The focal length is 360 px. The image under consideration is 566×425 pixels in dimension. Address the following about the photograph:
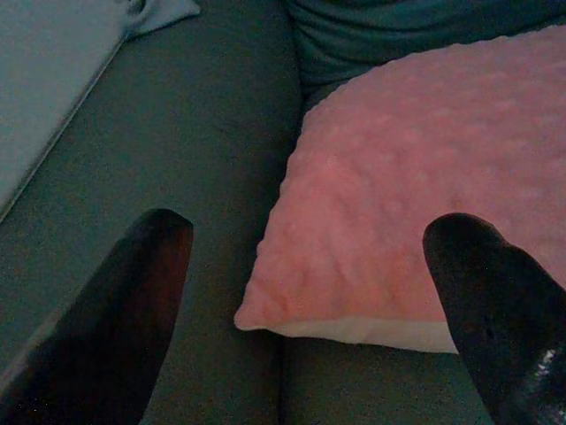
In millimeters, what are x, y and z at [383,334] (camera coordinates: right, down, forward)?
(46, 58, 168)

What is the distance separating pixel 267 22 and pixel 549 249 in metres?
0.35

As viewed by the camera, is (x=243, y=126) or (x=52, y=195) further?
(x=243, y=126)

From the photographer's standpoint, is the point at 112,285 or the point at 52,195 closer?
the point at 112,285

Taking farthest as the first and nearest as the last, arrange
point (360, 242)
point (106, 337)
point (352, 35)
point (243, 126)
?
point (352, 35), point (243, 126), point (360, 242), point (106, 337)

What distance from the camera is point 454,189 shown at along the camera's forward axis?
0.559 feet

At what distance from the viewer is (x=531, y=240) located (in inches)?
5.60

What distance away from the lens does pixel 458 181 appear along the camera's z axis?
17.1 cm

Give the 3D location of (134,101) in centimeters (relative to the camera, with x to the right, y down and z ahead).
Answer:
(-10.7, -7.8, 25.1)

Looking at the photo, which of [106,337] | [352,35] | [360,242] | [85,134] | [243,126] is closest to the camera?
[106,337]

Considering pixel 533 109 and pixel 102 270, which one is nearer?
pixel 102 270

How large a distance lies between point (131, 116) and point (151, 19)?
14.2 cm

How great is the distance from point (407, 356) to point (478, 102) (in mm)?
148

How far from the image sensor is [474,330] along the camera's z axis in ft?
0.24

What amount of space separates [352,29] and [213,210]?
1.001 feet

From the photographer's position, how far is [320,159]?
214 mm

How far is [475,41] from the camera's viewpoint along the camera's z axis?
0.38m

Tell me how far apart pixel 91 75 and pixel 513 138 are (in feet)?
0.95

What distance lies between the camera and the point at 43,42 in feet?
0.79

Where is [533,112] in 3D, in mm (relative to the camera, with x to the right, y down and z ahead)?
(126, -50, 180)

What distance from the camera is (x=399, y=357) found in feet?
0.64

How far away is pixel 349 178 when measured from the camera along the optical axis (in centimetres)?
19.6

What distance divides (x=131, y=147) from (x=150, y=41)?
131 millimetres
